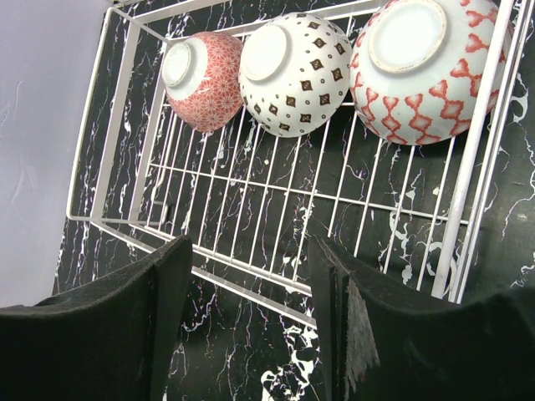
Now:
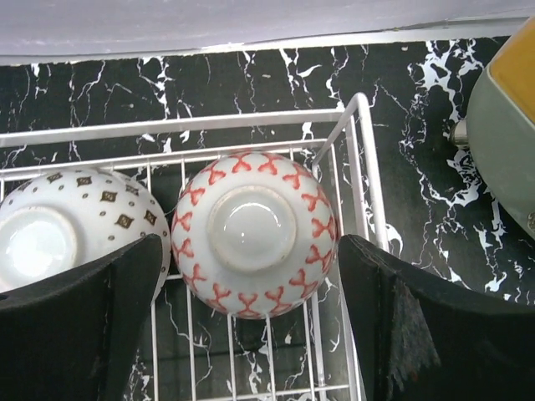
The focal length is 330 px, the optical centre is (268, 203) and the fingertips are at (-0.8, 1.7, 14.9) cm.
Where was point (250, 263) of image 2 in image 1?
[395, 62]
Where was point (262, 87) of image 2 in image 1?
out of view
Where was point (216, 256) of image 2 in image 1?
[371, 60]
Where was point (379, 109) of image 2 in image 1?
out of view
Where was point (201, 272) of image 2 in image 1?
[360, 79]
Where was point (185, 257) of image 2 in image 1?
[353, 69]
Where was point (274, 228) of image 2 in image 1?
[426, 28]
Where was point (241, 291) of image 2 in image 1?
[385, 95]
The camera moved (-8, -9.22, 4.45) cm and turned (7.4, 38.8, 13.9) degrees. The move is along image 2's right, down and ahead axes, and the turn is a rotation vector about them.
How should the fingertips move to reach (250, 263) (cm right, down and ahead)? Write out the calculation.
In image 1: (395, 62)
Lens distortion: small
Without the rotation = (395, 62) rotated by (-7.4, -38.8, -13.9) degrees = (132, 112)
Disparity in y = 112 - 263 = -151 px
Pixels from centre = 112 - 203 = -91 px
Depth = (focal length * move down - pixels from centre * move ahead) / disparity = (330 * (-9.22) - (-91) * 4.45) / (-151) = (-3042.6 - (-404.95)) / (-151) = -2637.65 / (-151) = 17.5 cm
Right of the camera = (x - centre x) * depth / focal length = (250 - 268) * 17.5 / 330 = -1.0 cm
Down from the camera = (y - centre y) * depth / focal length = (263 - 203) * 17.5 / 330 = 3.2 cm
From the fingertips = (right, down, depth) - fingertips = (-1.0, 3.2, 17.5) - (-0.8, 1.7, 14.9) = (-0.2, 1.5, 2.6) cm
Would the fingertips close on that exact spot? no
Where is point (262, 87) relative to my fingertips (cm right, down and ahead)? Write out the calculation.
In image 1: out of view, so can't triangulate
Estimated depth: about 29.7 cm
Right of the camera = (x - centre x) * depth / focal length = (262 - 268) * 29.7 / 330 = -0.5 cm
Down from the camera = (y - centre y) * depth / focal length = (87 - 203) * 29.7 / 330 = -10.4 cm
From the fingertips = (right, down, depth) - fingertips = (-0.5, -10.4, 29.7) - (-0.8, 1.7, 14.9) = (0.3, -12.1, 14.8) cm
Would the fingertips close on that exact spot? no
